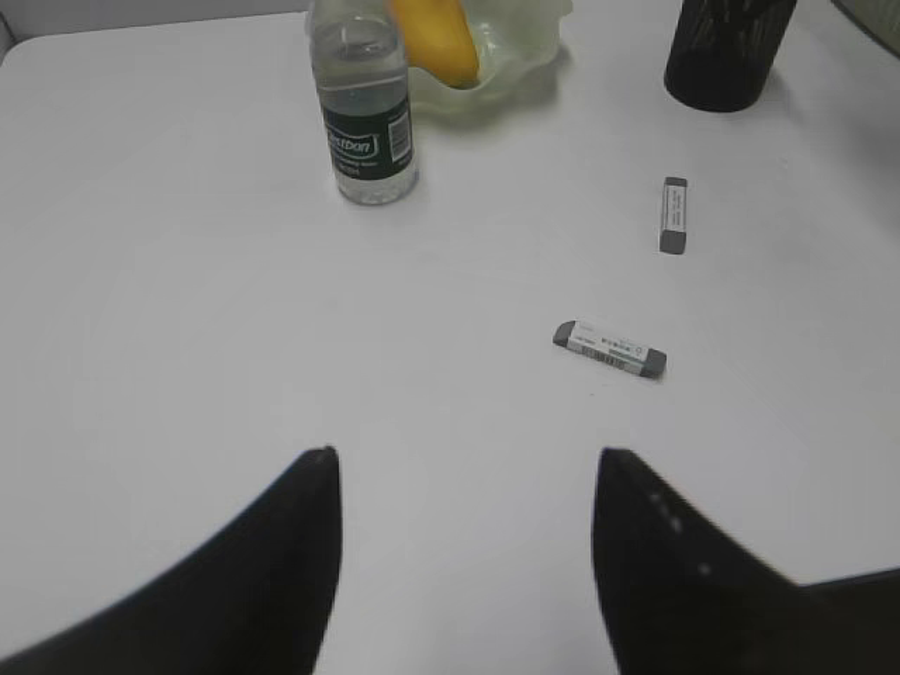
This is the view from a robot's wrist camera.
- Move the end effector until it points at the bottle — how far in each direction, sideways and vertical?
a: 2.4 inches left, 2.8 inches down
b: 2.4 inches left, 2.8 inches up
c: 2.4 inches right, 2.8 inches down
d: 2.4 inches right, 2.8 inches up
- b
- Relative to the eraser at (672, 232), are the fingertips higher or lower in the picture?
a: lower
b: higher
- a
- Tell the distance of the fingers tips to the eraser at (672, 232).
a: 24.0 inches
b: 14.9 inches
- b
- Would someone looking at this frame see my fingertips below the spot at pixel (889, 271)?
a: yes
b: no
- a
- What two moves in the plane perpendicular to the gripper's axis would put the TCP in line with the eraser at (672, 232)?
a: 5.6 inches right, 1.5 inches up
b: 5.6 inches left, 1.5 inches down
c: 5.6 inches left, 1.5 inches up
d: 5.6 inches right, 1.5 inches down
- d
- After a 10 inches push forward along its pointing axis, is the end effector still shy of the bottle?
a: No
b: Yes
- b
